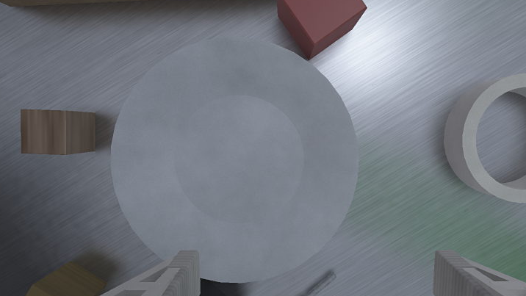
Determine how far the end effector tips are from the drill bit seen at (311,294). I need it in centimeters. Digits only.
16.0
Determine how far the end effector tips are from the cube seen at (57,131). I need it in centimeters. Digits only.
20.3
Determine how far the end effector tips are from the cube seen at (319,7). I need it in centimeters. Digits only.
15.7
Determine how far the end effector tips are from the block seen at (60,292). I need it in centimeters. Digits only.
21.5
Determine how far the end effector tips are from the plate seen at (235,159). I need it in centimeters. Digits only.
14.4
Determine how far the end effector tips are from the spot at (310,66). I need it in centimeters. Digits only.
14.8
